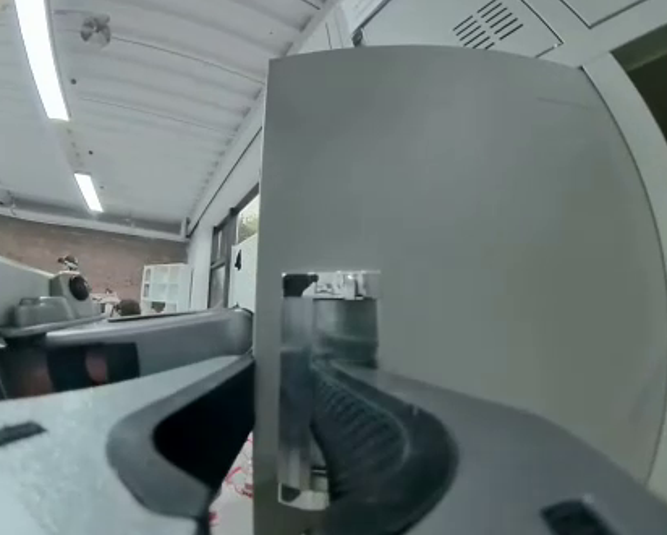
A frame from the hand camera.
From where the picture was taken, the door at pixel column 463, row 234 is about 0.116 metres away.
Pixel column 123, row 200 lies at a distance from the metal latch plate at pixel column 329, row 300 of about 4.451 metres.
As the crow flies, pixel column 463, row 320 to the door at pixel column 463, row 234 is 0.041 metres.
Out of pixel column 463, row 320 and pixel column 148, row 68, closest to the camera is pixel column 463, row 320.
In this photo, of pixel column 397, row 318 and pixel column 123, row 200, the one closer to the camera is pixel column 397, row 318.
Between pixel column 246, row 17 and the metal latch plate at pixel column 329, row 300, the one that lies farther from the camera is pixel column 246, row 17.
Going straight from pixel column 148, row 68 to pixel column 481, row 219 covers 2.240 metres.
In camera coordinates, pixel column 481, row 219 has a depth of 0.116 metres.
